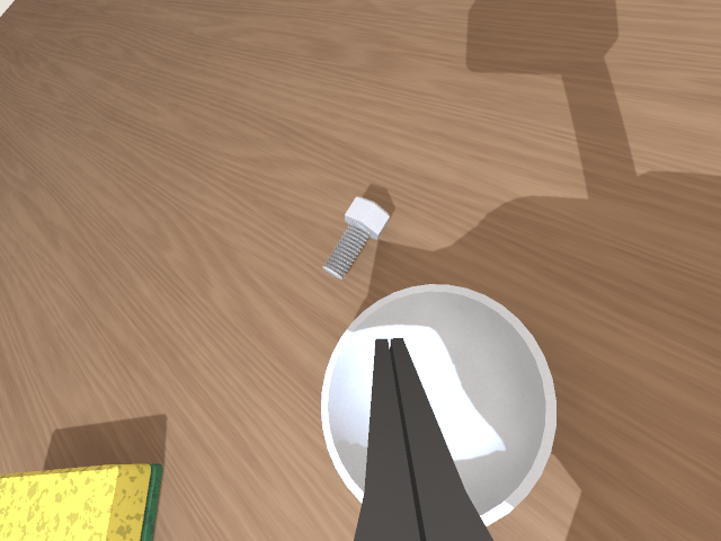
The camera is separated from pixel (234, 147) by 29 centimetres.
Seen from the camera, the bowl near (462, 384) lies at a depth of 16 centimetres.
The range from the camera to the sponge near (80, 504) is 18 centimetres.
The distance of the bolt near (359, 229) from the bowl near (462, 384) is about 8 centimetres.
